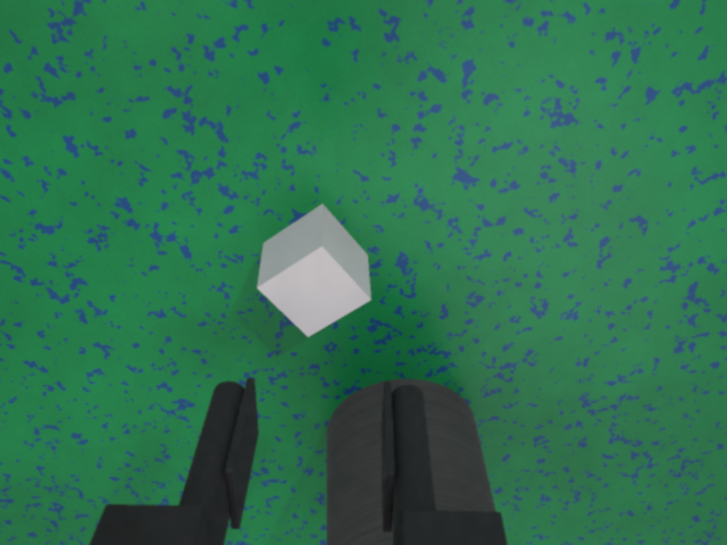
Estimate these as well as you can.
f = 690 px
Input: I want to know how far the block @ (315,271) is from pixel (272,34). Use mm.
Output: 79
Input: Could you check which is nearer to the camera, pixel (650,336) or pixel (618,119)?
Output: pixel (618,119)
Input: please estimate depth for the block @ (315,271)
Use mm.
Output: 236
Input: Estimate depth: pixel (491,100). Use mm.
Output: 233
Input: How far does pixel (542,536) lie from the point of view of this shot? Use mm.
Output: 383
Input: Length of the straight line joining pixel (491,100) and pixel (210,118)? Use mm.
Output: 95
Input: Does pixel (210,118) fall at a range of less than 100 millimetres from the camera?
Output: Nope.
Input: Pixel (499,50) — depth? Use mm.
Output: 223
